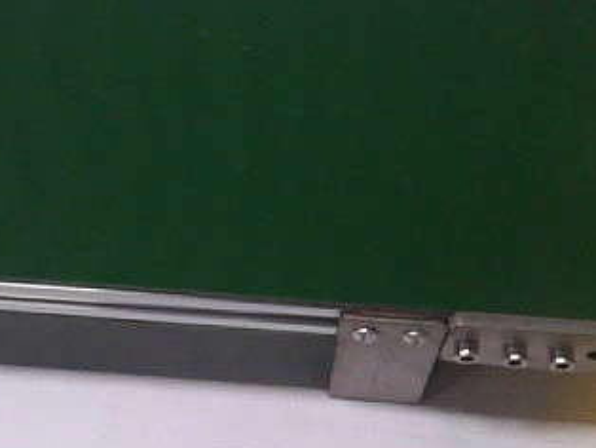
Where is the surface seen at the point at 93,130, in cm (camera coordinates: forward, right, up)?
(32.3, -7.1, 3.3)

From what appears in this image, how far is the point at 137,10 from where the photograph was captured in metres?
0.351

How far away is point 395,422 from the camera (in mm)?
345

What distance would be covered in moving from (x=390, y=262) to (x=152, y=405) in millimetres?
110

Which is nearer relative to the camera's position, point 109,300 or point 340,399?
point 109,300

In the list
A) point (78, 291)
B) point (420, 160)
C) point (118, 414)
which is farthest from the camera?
point (118, 414)

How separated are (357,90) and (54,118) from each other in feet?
0.351

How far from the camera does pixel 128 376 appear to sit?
351mm

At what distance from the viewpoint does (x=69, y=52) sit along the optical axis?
1.115 ft

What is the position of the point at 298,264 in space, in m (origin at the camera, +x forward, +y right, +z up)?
(0.298, 0.000, -0.013)

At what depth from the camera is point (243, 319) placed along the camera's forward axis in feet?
0.972

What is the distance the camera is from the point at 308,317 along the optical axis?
0.295 metres

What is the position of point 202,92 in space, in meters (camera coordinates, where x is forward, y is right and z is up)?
(0.333, -0.034, 0.047)

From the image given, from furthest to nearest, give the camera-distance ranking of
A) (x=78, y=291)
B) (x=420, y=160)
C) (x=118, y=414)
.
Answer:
(x=118, y=414) → (x=420, y=160) → (x=78, y=291)

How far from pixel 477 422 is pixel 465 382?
0.051 feet

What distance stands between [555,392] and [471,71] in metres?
0.121

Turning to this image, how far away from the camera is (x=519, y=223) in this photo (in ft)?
1.013

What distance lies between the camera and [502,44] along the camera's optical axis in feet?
1.138

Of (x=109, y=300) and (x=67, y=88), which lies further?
(x=67, y=88)

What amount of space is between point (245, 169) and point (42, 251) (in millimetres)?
73

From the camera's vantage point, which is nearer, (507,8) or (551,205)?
(551,205)

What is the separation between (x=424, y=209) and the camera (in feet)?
1.019

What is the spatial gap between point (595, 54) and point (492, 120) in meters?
0.048
